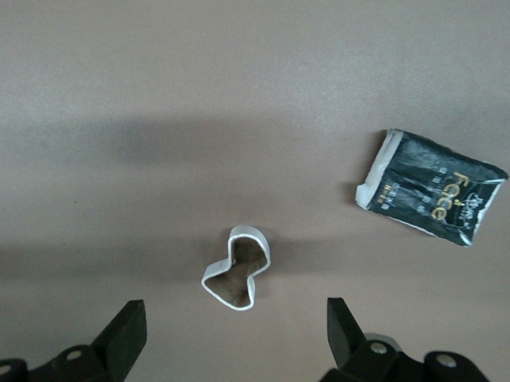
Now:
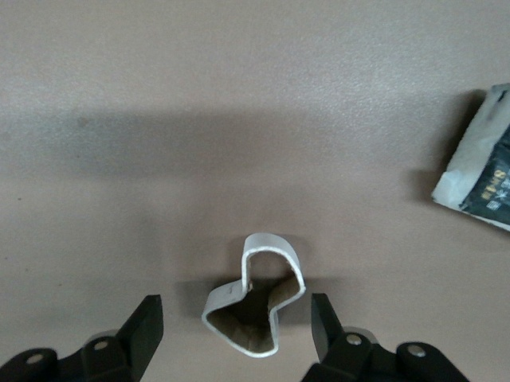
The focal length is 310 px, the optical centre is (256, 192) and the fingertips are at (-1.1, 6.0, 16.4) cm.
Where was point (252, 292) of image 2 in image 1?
[235, 265]
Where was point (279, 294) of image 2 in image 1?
[253, 266]
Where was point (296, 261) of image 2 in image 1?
[264, 243]
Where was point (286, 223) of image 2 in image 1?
[259, 218]
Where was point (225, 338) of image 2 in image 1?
[217, 297]
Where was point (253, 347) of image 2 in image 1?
[236, 303]
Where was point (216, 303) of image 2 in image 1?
[211, 273]
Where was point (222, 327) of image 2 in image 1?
[215, 289]
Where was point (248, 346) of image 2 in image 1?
[233, 303]
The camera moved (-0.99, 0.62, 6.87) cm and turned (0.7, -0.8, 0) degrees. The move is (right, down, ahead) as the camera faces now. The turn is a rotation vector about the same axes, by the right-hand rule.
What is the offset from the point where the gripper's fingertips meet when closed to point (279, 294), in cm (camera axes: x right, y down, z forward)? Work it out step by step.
In image 1: (253, 266)
Lens distortion: small
With the camera's turn undone = (253, 266) rotated by (-0.7, 0.8, 0) degrees = (257, 270)
Shift in y = 270 − 294 = -24 px
Pixels from centre = 270 − 192 = 78 px
Depth = (focal length × move down − pixels from centre × move ahead) / shift = (310 × 0.62 − 78 × 6.87) / (-24) = (192.2 − 535.86) / (-24) = -343.66 / (-24) = 14.3 cm
Right of the camera = (x − centre x) × depth / focal length = (279 − 256) × 14.3 / 310 = 1.1 cm
Down from the camera = (y − centre y) × depth / focal length = (294 − 192) × 14.3 / 310 = 4.7 cm
Offset = (right, down, depth) − fingertips = (1.1, 4.7, 14.3) − (-1.1, 6.0, 16.4) = (2.2, -1.3, -2.1) cm
Between the fingers? maybe
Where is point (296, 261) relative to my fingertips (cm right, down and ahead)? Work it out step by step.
In image 1: (264, 243)
Lens distortion: small
With the camera's turn undone = (264, 243) rotated by (-0.7, 0.8, 0) degrees = (268, 247)
Shift in x = 268 − 296 = -28 px
Pixels from centre = 268 − 256 = 12 px
Depth = (focal length × move right − pixels from centre × move ahead) / shift = (310 × (-0.99) − 12 × 6.87) / (-28) = (-306.9 − 82.44) / (-28) = -389.34 / (-28) = 13.9 cm
Right of the camera = (x − centre x) × depth / focal length = (296 − 256) × 13.9 / 310 = 1.8 cm
Down from the camera = (y − centre y) × depth / focal length = (261 − 192) × 13.9 / 310 = 3.1 cm
Offset = (right, down, depth) − fingertips = (1.8, 3.1, 13.9) − (-1.1, 6.0, 16.4) = (2.9, -2.9, -2.5) cm
Between the fingers? no
